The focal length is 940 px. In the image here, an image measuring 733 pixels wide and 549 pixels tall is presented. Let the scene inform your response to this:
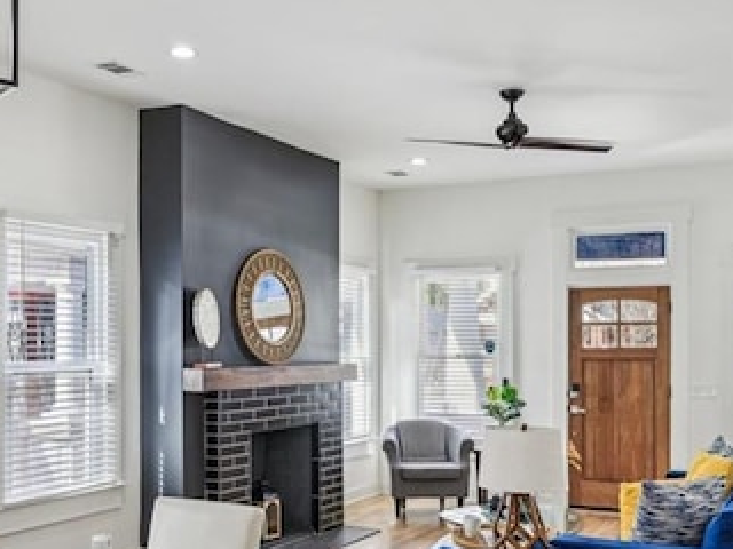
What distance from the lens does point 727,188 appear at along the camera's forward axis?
25.2 ft

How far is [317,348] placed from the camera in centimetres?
739

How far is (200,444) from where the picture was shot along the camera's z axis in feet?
19.5

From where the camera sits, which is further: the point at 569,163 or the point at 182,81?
the point at 569,163

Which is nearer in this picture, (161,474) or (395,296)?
(161,474)

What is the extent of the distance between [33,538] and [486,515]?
2542 millimetres

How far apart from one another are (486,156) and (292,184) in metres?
1.55

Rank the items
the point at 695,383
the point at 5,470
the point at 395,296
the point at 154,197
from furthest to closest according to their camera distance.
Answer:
the point at 395,296 > the point at 695,383 > the point at 154,197 > the point at 5,470

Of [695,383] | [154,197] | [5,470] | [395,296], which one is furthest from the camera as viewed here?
[395,296]

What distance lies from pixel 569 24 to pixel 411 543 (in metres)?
3.96

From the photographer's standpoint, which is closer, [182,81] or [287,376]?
[182,81]

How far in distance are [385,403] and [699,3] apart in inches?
222

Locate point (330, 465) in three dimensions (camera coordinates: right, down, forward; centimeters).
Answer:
(-28, 149, 728)

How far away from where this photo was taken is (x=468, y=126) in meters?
6.52

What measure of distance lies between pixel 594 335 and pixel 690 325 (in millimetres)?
820

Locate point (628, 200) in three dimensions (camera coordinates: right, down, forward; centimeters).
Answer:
(223, -63, 806)

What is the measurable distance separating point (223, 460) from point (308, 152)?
260 centimetres

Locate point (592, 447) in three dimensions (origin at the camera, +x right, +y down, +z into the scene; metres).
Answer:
(1.95, 1.50, 8.09)

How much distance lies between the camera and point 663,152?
7.28 metres

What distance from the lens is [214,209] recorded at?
6198 mm

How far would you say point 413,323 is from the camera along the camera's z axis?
9005 millimetres

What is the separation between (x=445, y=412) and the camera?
881 cm

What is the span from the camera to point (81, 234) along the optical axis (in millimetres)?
5617
